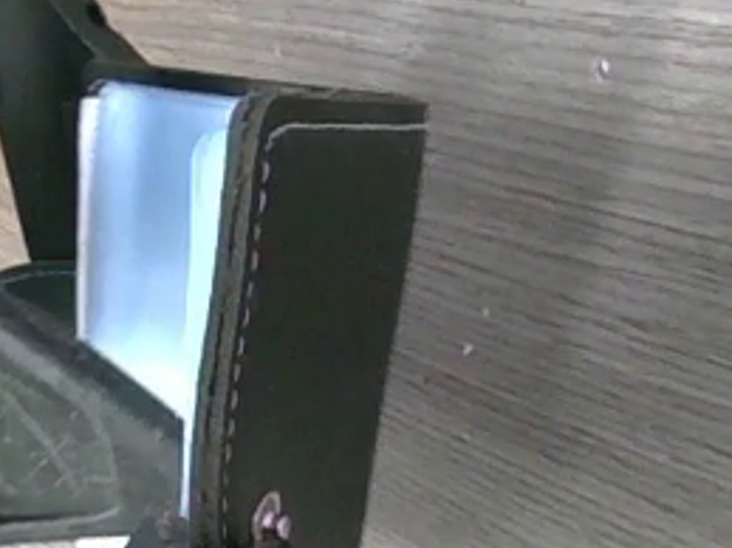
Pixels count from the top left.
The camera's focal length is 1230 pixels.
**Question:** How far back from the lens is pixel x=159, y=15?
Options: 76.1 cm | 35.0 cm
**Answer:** 35.0 cm

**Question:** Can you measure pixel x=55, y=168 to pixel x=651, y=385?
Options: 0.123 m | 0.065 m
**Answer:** 0.123 m

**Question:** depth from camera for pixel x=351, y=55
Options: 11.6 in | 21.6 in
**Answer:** 11.6 in

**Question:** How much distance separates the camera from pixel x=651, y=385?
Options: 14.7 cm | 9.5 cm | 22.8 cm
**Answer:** 22.8 cm

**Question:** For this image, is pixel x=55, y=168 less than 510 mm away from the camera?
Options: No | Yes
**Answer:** Yes

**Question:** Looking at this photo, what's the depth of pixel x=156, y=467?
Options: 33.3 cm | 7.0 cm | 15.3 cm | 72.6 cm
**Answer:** 15.3 cm

